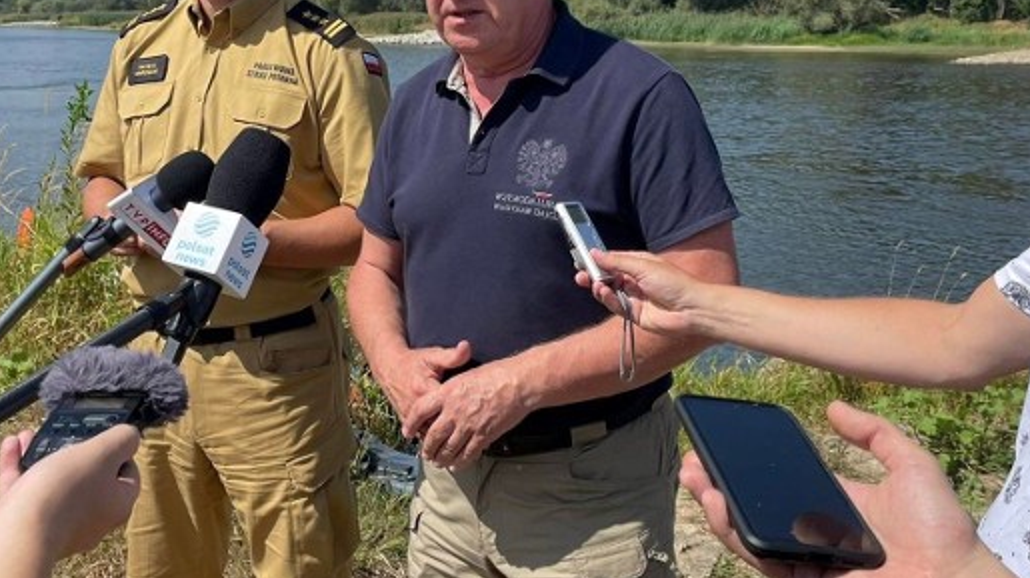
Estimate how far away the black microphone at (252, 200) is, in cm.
185.5
